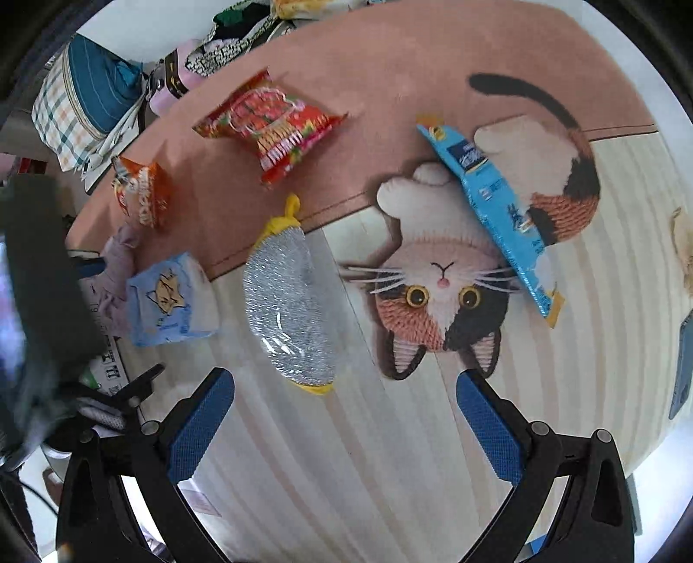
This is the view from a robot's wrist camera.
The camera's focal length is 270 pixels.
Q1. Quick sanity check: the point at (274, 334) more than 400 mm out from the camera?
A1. no

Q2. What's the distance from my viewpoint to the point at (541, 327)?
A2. 172 mm

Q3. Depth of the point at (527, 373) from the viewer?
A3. 176 mm

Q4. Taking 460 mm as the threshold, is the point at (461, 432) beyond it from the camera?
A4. no

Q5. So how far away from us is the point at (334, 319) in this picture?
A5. 201 mm

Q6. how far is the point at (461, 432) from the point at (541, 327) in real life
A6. 109 mm

